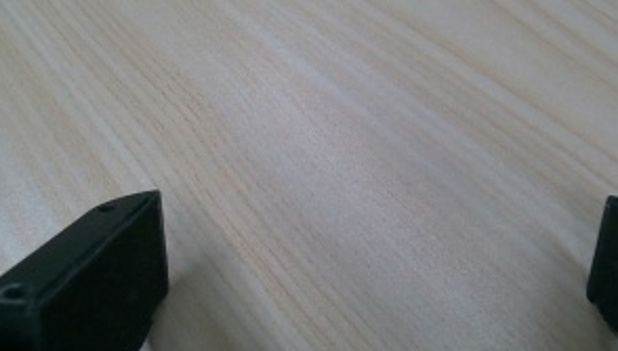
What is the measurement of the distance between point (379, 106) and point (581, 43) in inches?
2.48

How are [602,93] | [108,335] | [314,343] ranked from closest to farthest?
[108,335], [314,343], [602,93]

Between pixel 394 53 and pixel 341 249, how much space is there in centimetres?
5.9

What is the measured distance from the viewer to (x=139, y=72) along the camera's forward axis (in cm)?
12.8

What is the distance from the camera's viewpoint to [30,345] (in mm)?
55

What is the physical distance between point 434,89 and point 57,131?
99 millimetres

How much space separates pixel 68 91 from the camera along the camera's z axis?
12.7 cm

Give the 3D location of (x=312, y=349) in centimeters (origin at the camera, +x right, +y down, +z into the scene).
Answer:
(0.1, 3.5, 9.2)

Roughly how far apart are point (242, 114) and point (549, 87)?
8.2 centimetres

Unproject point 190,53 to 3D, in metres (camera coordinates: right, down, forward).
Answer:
(-0.033, -0.034, 0.130)

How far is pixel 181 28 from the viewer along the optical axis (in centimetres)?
13.5

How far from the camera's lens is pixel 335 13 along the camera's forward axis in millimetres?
135

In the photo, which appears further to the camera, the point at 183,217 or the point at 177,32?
the point at 177,32

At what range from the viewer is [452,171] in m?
0.11

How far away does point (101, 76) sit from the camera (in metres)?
0.13

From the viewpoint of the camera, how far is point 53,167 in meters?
0.12

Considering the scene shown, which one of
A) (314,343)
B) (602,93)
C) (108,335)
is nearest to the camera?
(108,335)

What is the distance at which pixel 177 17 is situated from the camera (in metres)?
0.14

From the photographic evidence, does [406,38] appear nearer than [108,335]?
No

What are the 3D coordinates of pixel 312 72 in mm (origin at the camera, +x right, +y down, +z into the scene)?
(1, -28, 125)

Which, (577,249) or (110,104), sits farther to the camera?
(110,104)

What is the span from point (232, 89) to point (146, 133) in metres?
0.03

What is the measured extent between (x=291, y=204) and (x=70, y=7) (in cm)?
9.6
